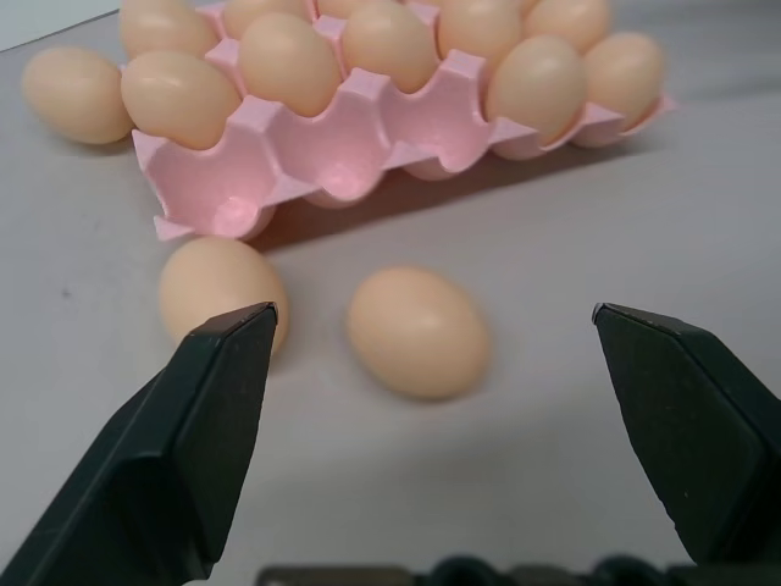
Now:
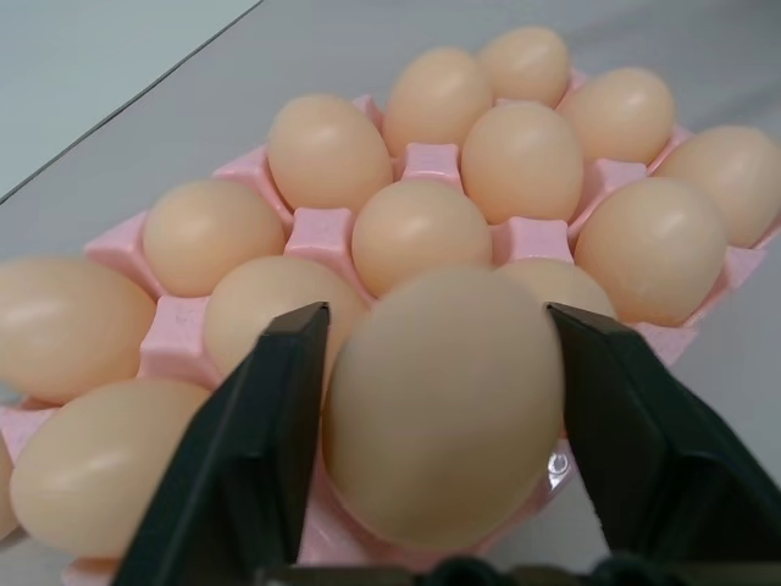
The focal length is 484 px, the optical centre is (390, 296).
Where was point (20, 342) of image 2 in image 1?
[146, 29]
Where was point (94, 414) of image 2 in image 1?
[173, 57]
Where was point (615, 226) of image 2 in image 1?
[506, 58]
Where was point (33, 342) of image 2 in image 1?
[153, 31]
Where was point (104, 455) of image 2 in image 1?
[171, 74]
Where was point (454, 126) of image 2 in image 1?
out of view
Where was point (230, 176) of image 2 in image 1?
out of view
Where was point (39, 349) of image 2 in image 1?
[155, 36]
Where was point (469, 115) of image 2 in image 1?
out of view
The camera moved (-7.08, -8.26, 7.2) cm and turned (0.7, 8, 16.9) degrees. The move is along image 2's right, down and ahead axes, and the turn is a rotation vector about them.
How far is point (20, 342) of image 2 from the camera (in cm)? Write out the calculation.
Same point in image 1: (146, 29)
Lens distortion: small
Corrected for the turn = (146, 29) rotated by (-0.7, -8, -16.9) degrees = (-19, 111)
Parallax in y = 111 - 342 = -231 px
Pixels from centre = 111 - 296 = -185 px
Depth = (focal length * move down - pixels from centre * move ahead) / parallax = (484 * (-8.26) - (-185) * 7.2) / (-231) = (-3997.84 - (-1332)) / (-231) = -2665.84 / (-231) = 11.5 cm
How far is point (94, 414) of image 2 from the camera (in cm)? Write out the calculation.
Same point in image 1: (173, 57)
Lens distortion: small
Corrected for the turn = (173, 57) rotated by (-0.7, -8, -16.9) degrees = (21, 133)
Parallax in y = 133 - 414 = -281 px
Pixels from centre = 133 - 296 = -163 px
Depth = (focal length * move down - pixels from centre * move ahead) / parallax = (484 * (-8.26) - (-163) * 7.2) / (-281) = (-3997.84 - (-1173.6)) / (-281) = -2824.24 / (-281) = 10.1 cm
